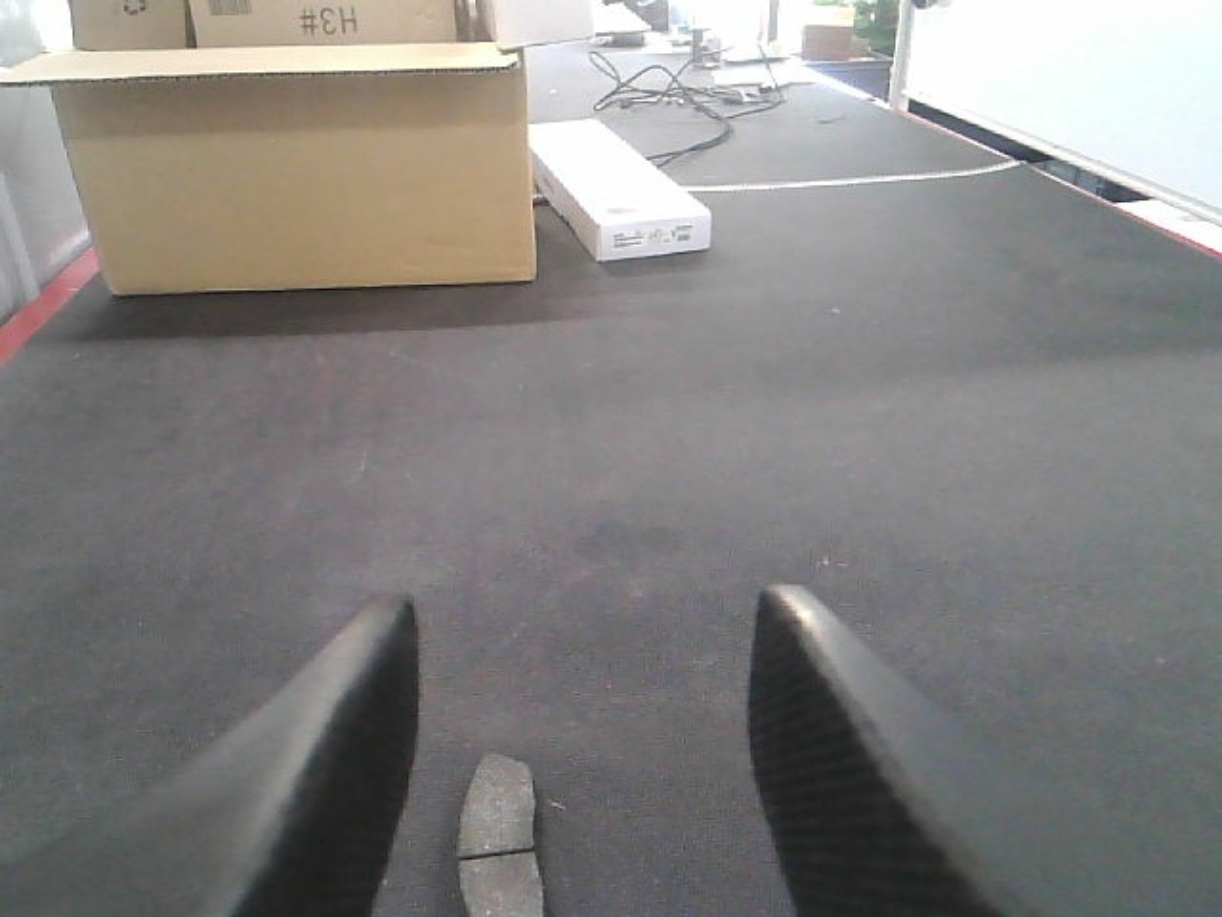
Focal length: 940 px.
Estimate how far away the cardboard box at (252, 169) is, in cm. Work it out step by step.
Physical span ≈ 44.0 cm
Opposite edges: (75, 173), (527, 163)
Apparent span = √((527 − 75)² + (173 − 163)²) = 452 px
Distance from the camera = focal length × physical span / apparent span = 940 × 44.0 / 452 = 91.5 cm
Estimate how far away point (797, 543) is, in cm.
59.3
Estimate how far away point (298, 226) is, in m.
0.968
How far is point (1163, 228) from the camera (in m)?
1.123
